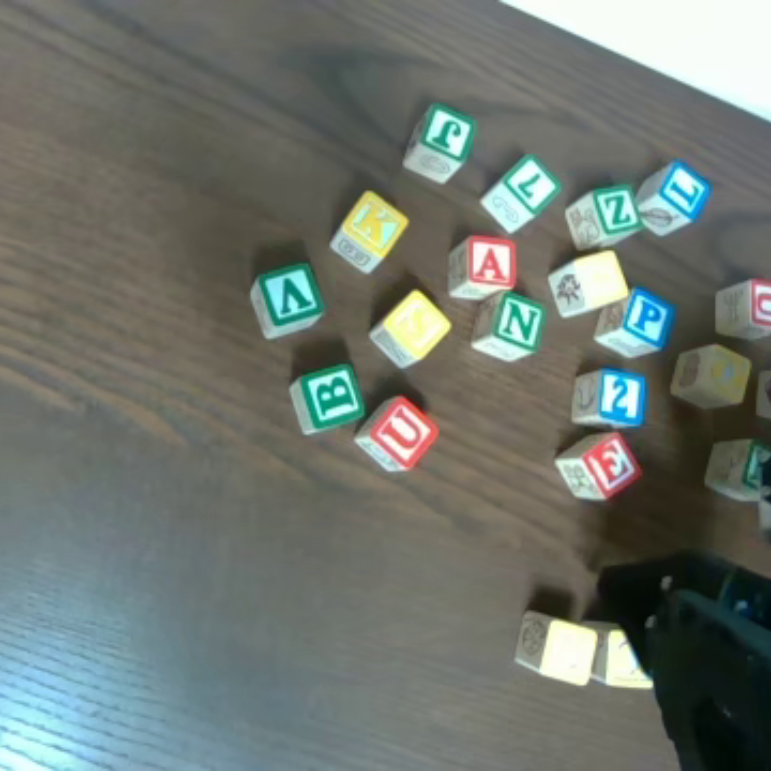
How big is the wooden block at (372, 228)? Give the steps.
Real size ≈ 3.9 cm
Edges: (349, 259), (390, 205)
Size in the image = √((390 − 349)² + (259 − 205)²) = 68 px
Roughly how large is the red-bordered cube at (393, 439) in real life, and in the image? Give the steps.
Real size ≈ 3.5 cm
Edges: (377, 459), (419, 410)
Size in the image = √((419 − 377)² + (459 − 410)²) = 65 px
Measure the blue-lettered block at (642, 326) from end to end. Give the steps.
Real size ≈ 4.1 cm
Edges: (607, 308), (667, 340)
Size in the image = √((667 − 607)² + (340 − 308)²) = 68 px
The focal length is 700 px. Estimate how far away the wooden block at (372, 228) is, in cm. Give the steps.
Depth = focal length × real size ÷ size in the image = 700 × 3.9 ÷ 68 = 40.1 cm
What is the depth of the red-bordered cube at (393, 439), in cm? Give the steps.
Depth = focal length × real size ÷ size in the image = 700 × 3.5 ÷ 65 = 37.7 cm
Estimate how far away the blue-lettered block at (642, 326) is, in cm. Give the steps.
Depth = focal length × real size ÷ size in the image = 700 × 4.1 ÷ 68 = 42.2 cm
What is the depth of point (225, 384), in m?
0.40
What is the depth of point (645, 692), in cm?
42.0
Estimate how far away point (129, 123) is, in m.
0.41
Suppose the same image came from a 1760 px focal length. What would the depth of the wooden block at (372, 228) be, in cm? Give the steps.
Depth = focal length × real size ÷ size in the image = 1760 × 3.9 ÷ 68 = 100.9 cm
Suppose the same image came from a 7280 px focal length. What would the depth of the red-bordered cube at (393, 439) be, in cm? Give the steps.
Depth = focal length × real size ÷ size in the image = 7280 × 3.5 ÷ 65 = 392.0 cm
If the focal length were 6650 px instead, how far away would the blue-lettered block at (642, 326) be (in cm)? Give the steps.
Depth = focal length × real size ÷ size in the image = 6650 × 4.1 ÷ 68 = 401.0 cm
